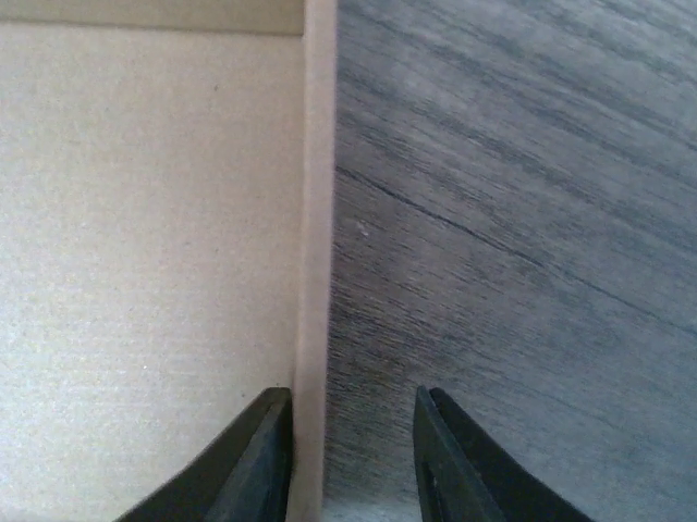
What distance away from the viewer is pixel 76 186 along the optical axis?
0.326 feet

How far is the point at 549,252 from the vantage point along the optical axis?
10.9 centimetres

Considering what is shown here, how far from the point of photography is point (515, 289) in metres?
0.109

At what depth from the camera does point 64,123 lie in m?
0.099

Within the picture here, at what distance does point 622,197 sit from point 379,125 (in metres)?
0.066

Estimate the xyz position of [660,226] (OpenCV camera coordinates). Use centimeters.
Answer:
(8.3, -0.9, 11.1)

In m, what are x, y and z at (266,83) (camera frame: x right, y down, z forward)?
(-0.019, -0.043, 0.102)

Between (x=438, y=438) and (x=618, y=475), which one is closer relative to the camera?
(x=438, y=438)

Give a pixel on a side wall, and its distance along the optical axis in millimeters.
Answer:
[316, 218], 104 millimeters

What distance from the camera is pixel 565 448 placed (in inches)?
4.33

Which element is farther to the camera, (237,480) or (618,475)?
(618,475)

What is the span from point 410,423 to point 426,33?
92 millimetres

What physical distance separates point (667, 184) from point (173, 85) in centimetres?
12.8

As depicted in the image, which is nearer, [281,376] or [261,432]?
[261,432]

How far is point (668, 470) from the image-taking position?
11.2cm

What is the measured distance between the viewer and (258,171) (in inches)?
4.02

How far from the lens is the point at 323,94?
10.4 cm

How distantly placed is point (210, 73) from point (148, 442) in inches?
3.51
